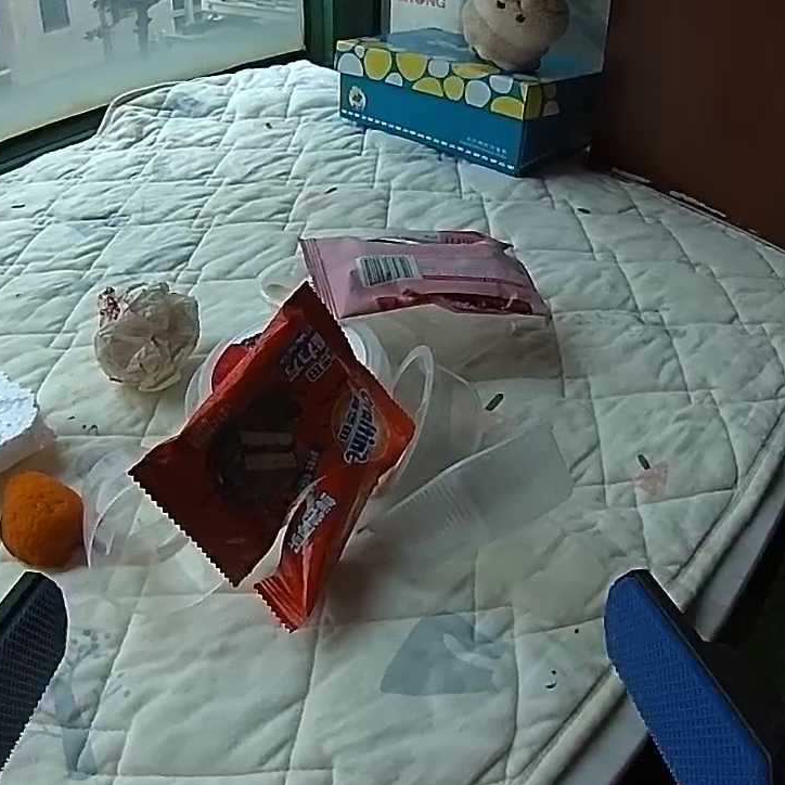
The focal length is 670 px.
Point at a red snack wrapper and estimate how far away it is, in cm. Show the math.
Location: (279, 457)
Edge pixels: (207, 382), (364, 509)
Span in the image = sqrt((364 - 207)^2 + (509 - 382)^2) = 202 px
True span: about 7.8 cm
Distance = focal length * true span / span in the image = 670 * 7.8 / 202 = 25.9 cm
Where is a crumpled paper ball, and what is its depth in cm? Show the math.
Location: (149, 337)
Edge pixels: (146, 282), (146, 394)
Span in the image = 394 - 282 = 112 px
True span: about 6.0 cm
Distance = focal length * true span / span in the image = 670 * 6.0 / 112 = 35.9 cm
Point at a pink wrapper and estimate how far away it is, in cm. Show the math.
Location: (425, 278)
Edge pixels: (309, 277), (528, 275)
Span in the image = sqrt((528 - 309)^2 + (277 - 275)^2) = 219 px
True span: about 12.0 cm
Distance = focal length * true span / span in the image = 670 * 12.0 / 219 = 36.7 cm
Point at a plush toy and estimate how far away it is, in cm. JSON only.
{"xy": [514, 14], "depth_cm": 46.4}
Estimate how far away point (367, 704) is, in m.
0.224
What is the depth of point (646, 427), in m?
0.321
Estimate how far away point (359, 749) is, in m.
0.210
